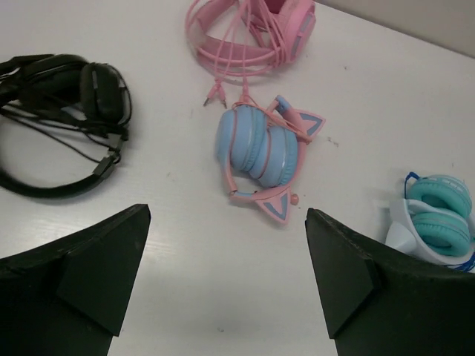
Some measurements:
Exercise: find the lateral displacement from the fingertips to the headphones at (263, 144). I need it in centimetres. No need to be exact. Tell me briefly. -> Probably 4 cm right.
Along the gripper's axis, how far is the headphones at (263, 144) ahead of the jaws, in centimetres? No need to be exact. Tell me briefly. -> The headphones at (263, 144) are 19 cm ahead.
